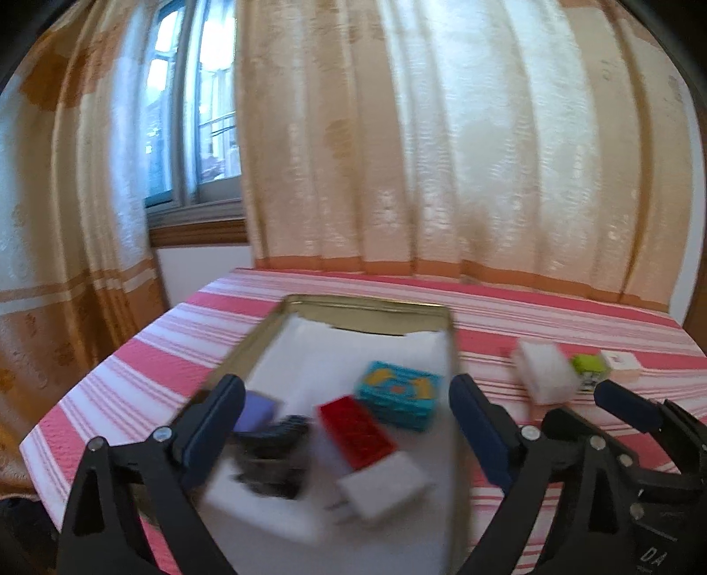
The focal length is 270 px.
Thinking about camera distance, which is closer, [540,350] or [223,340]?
[540,350]

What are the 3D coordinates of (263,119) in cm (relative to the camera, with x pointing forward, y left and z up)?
(40.7, 15.6, 34.5)

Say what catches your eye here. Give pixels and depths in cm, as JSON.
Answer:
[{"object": "teal patterned box", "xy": [400, 393], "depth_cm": 19.6}, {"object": "red brick", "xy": [355, 435], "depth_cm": 17.4}, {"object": "white charger", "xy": [382, 489], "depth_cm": 13.5}, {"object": "purple block", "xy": [256, 411], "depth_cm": 19.4}, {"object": "gold-rimmed tray", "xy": [446, 319], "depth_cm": 28.0}, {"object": "dark hair accessory", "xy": [274, 460], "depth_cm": 14.5}]

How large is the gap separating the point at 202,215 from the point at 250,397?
0.641 m

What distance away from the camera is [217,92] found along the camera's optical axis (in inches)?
22.33

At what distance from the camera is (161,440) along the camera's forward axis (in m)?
0.060

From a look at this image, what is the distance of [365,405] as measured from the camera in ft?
0.659

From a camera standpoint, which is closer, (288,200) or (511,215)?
(511,215)

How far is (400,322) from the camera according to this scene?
0.309 meters

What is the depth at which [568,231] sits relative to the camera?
0.366 m

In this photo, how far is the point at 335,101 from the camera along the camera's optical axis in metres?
0.371

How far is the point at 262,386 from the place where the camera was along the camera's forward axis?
0.244 meters

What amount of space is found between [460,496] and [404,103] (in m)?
0.505

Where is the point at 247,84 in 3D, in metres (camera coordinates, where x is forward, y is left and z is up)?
(0.372, 0.192, 0.426)

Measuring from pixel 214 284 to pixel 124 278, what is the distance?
1.266 ft

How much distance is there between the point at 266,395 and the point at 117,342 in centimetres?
91.8

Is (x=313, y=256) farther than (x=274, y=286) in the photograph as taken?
Yes

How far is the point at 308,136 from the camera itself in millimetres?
404
